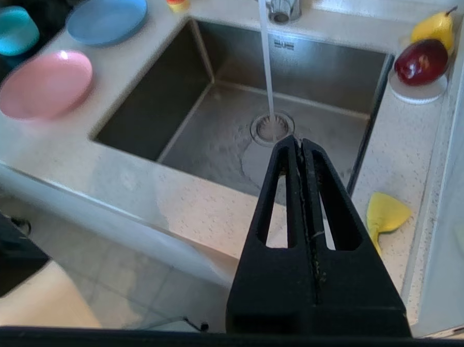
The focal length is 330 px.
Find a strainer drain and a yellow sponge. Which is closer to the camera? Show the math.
Strainer drain: pixel (262, 129), depth ≈ 87.3 cm
Yellow sponge: pixel (388, 213), depth ≈ 48.8 cm
Comparison: 48.8 < 87.3
Closer: yellow sponge
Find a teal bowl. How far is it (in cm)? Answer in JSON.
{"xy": [8, 30], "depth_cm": 83.3}
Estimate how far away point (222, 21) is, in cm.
79.5
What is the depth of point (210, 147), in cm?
86.5
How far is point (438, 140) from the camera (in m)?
0.54
